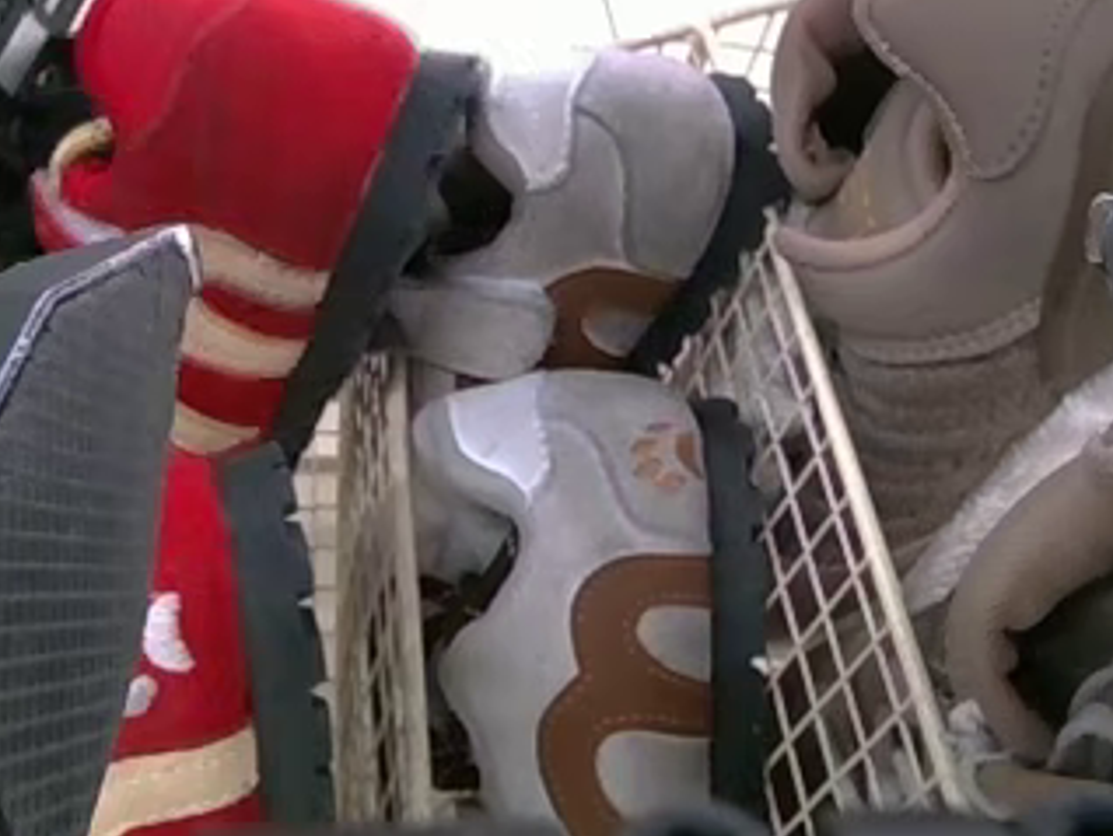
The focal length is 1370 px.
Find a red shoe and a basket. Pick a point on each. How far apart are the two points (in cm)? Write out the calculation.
Red shoe: at (278, 120), depth ≈ 24.1 cm
Basket: at (862, 746), depth ≈ 23.5 cm
Gap in the image plane ≈ 14.9 cm
Depth gap = 24.1 − 23.5 = 0.6 cm
Total distance = √(gap in the image plane² + depth gap²) = √(14.9² + 0.6²) = 14.9 cm
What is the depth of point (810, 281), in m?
0.261
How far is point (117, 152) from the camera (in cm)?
24.8
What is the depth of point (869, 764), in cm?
23.3
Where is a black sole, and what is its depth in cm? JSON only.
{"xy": [761, 187], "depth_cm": 28.1}
